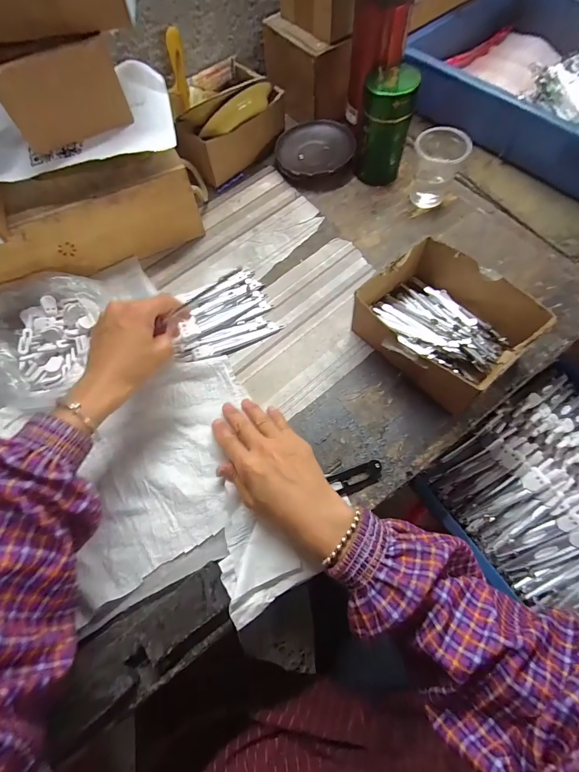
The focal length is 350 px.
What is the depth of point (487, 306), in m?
0.355
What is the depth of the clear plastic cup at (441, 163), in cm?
47.7
